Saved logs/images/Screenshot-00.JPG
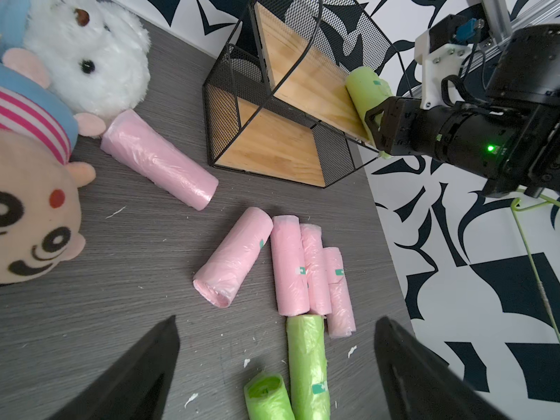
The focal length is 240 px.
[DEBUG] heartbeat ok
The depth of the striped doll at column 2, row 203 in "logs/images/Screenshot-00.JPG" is 5.6 in.
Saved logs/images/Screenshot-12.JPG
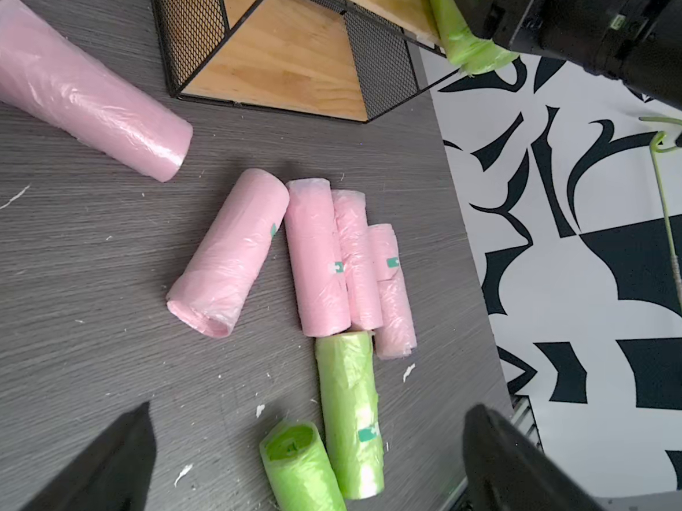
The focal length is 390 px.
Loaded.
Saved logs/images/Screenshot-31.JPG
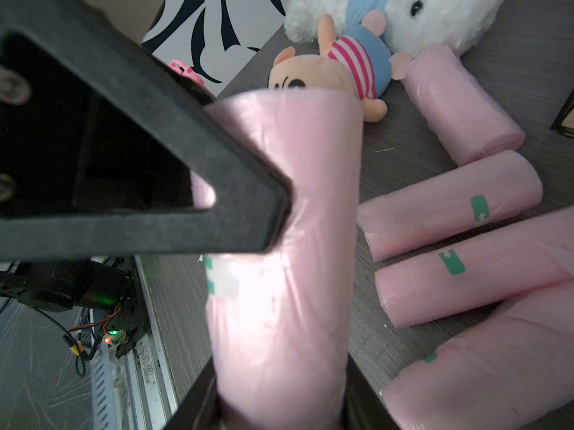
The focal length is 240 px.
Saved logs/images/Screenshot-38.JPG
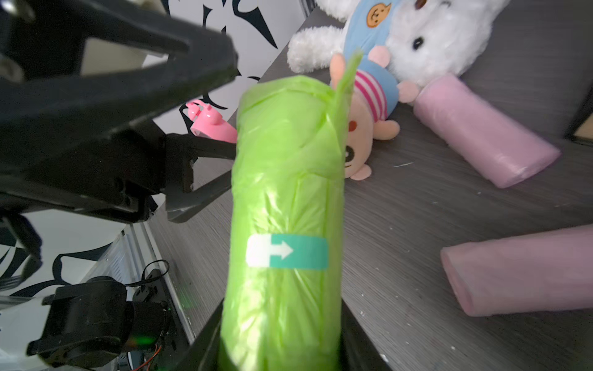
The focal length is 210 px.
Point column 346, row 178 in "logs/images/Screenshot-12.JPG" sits 19.8 in from the camera.
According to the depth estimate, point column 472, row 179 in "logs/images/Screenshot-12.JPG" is 31.6 in from the camera.
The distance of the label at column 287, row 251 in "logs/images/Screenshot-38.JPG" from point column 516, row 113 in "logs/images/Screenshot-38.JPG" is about 13.4 in.
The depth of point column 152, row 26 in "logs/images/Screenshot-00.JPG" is 15.5 in.
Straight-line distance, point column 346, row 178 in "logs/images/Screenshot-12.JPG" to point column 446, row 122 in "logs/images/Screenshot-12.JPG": 16.3 in.
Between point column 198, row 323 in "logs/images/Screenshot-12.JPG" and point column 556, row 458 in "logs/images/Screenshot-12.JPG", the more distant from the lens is point column 556, row 458 in "logs/images/Screenshot-12.JPG".
